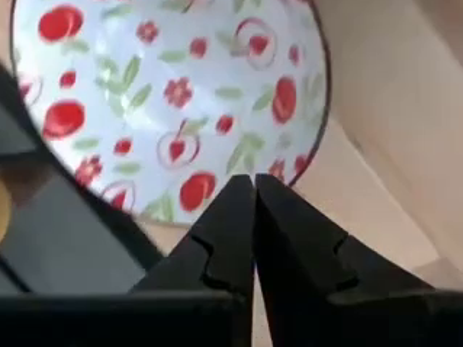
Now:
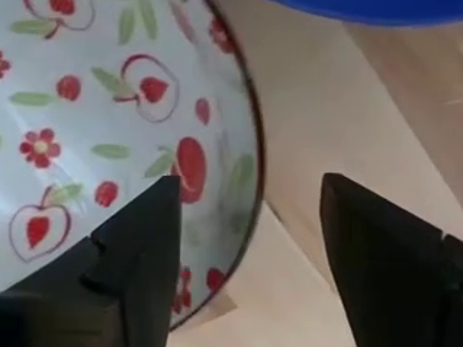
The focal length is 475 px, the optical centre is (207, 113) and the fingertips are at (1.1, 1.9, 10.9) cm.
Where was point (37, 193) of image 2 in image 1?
[176, 124]
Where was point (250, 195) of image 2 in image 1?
[322, 100]
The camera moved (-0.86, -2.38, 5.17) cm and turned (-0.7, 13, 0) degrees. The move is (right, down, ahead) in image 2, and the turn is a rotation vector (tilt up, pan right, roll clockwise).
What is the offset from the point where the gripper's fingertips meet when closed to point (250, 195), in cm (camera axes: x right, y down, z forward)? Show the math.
In image 1: (322, 100)
Lens distortion: small
Corrected for the turn = (322, 100) rotated by (0.7, -13, 0) degrees = (212, 95)
Parallax in y = 95 - 195 = -100 px
Pixels from centre = 95 - 113 = -18 px
Depth = (focal length * move down - pixels from centre * move ahead) / parallax = (475 * (-2.38) - (-18) * 5.17) / (-100) = (-1130.5 - (-93.06)) / (-100) = -1037.44 / (-100) = 10.4 cm
Right of the camera = (x - centre x) * depth / focal length = (250 - 207) * 10.4 / 475 = 0.9 cm
Down from the camera = (y - centre y) * depth / focal length = (195 - 113) * 10.4 / 475 = 1.8 cm
Offset = (right, down, depth) - fingertips = (0.9, 1.8, 10.4) - (1.1, 1.9, 10.9) = (-0.2, -0.1, -0.5) cm
Between the fingers? yes
